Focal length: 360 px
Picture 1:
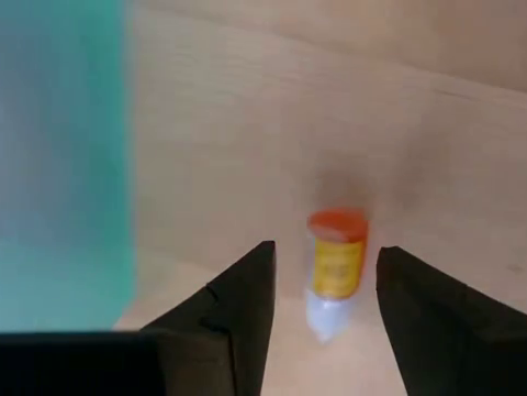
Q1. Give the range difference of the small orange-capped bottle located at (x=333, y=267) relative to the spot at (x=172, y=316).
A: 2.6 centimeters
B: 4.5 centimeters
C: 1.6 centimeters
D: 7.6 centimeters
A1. B

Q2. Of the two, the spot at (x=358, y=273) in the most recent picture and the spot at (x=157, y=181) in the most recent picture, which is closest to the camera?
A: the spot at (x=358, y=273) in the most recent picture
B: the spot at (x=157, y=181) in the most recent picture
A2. A

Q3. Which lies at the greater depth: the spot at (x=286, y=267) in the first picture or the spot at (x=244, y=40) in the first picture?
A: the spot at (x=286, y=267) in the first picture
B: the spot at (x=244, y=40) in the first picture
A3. A

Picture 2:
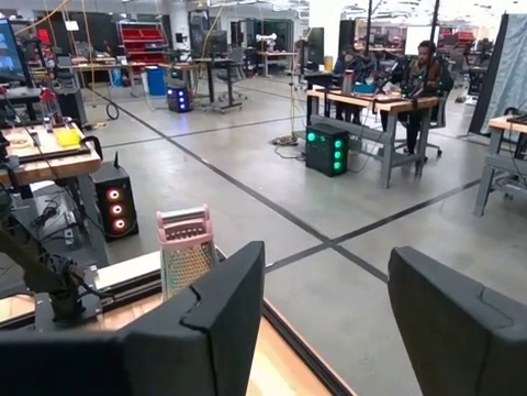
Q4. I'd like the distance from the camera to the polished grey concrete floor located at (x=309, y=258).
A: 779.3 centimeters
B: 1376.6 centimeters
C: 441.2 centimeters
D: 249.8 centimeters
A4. D

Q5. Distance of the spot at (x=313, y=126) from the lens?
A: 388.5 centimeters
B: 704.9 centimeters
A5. A

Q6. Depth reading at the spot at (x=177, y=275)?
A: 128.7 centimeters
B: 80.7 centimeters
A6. B

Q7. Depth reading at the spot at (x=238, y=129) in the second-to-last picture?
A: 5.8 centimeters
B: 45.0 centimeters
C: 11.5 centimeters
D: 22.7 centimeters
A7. C

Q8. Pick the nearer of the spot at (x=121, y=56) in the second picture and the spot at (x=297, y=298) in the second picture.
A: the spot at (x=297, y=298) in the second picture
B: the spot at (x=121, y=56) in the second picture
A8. A

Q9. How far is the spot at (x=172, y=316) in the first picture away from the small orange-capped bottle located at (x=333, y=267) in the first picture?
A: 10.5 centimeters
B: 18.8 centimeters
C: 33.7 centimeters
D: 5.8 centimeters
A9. D

